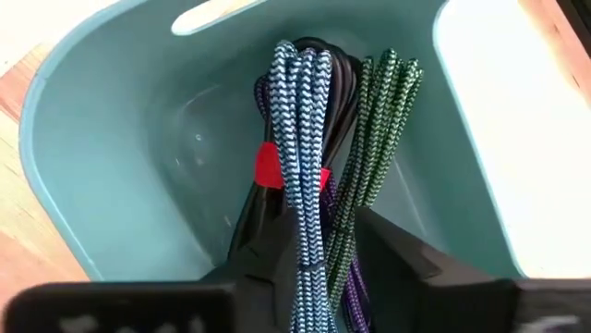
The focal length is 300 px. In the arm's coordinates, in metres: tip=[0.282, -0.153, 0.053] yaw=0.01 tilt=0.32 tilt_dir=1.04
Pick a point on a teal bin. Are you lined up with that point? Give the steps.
Teal bin: at (111, 166)
Spot straight below the gripper: (325, 212)
Error right in the image ≈ -0.098 m
Error up in the image ≈ 0.014 m
Image right, in the arm's axes = (cos(yaw), sin(yaw)) = (cos(0.01), sin(0.01)) = (1.000, 0.010)
Image up, in the arm's axes = (-sin(yaw), cos(yaw)) = (-0.010, 1.000)
Move = error right * image right + error up * image up = -0.098 * (1.000, 0.010) + 0.014 * (-0.010, 1.000) = (-0.098, 0.013) m
Goal = tip + move = (0.282, -0.153) + (-0.098, 0.013) = (0.184, -0.140) m
Distance to move = sqrt((-0.098)^2 + 0.013^2) = 0.099 m
Lined up (within 0.02 m)? 0.099 >= 0.02, so no
